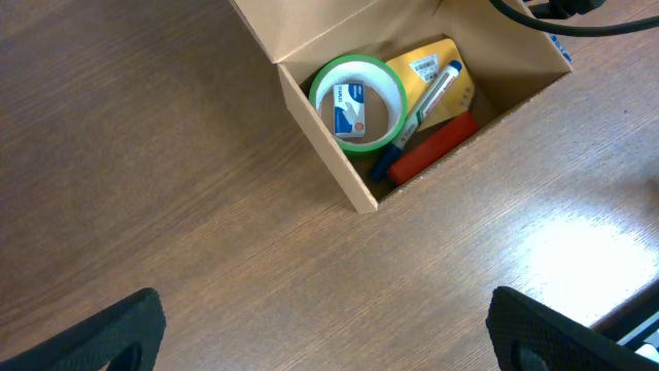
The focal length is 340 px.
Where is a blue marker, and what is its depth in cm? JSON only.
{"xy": [443, 82], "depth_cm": 33.5}
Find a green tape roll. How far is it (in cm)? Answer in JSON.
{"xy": [357, 67], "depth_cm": 31.4}
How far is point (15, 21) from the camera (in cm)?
35.2
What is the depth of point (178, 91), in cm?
34.9
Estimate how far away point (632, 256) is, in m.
0.345
